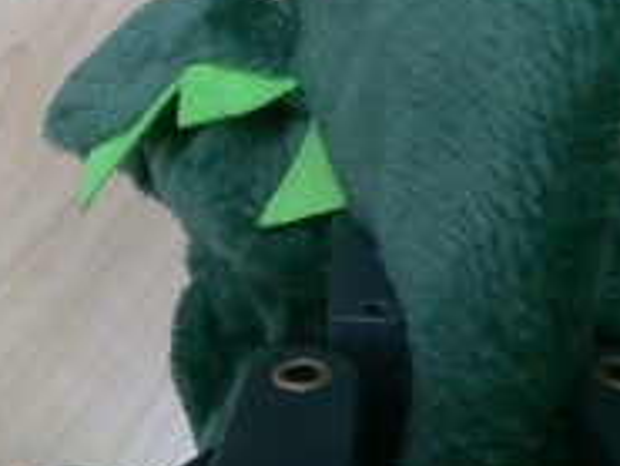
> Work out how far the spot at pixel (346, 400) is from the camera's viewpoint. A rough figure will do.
about 7 cm
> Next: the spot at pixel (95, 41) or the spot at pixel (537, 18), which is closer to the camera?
the spot at pixel (537, 18)
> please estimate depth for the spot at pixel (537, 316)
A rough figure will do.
about 7 cm
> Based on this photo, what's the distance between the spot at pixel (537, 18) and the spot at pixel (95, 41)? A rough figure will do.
about 31 cm
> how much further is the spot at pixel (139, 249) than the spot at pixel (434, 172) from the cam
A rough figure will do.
about 24 cm
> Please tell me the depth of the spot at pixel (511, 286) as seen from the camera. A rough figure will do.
about 7 cm
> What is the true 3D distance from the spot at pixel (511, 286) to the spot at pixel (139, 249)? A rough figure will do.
about 26 cm
